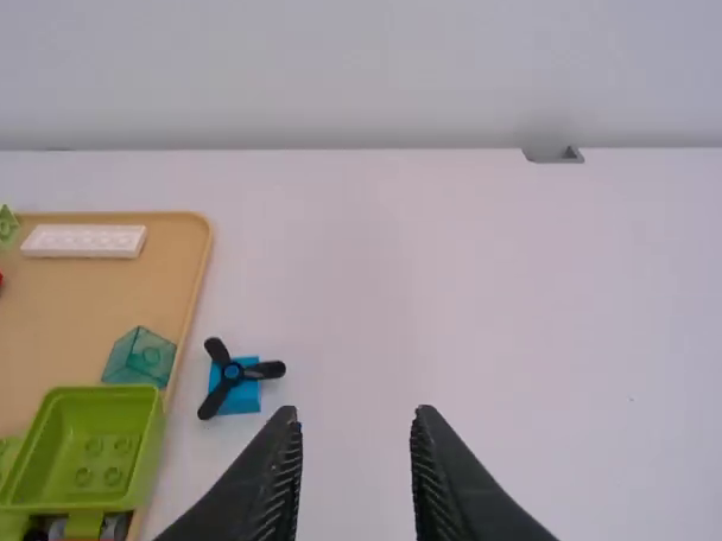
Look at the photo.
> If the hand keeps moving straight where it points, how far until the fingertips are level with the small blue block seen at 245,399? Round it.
Still 6 in.
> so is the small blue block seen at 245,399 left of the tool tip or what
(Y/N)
Y
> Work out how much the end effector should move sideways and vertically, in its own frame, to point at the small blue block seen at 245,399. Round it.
Move 3 in to the left and 5 in down.
